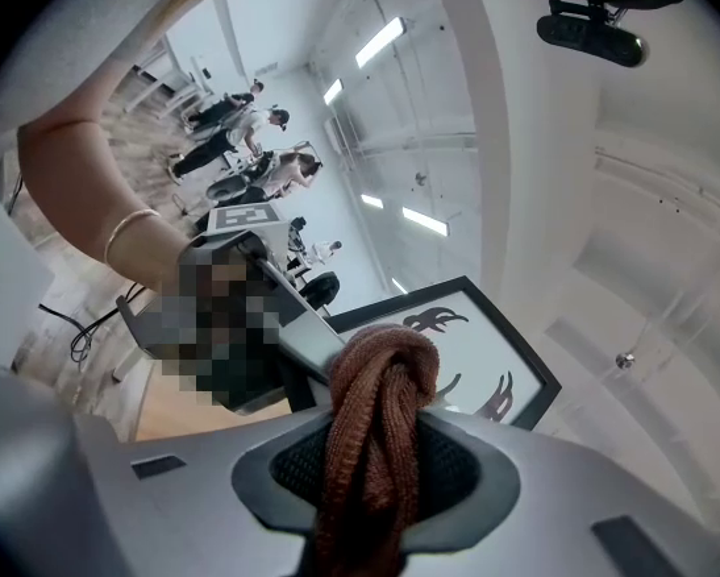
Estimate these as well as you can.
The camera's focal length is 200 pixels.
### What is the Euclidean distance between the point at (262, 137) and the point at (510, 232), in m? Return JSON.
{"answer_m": 6.22}

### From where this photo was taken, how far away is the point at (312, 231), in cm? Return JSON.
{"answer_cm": 651}

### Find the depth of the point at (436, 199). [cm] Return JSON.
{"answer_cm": 374}

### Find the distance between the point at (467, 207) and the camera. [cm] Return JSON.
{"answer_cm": 306}

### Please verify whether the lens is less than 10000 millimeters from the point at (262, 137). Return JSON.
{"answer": true}

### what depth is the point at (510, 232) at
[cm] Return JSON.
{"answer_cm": 101}

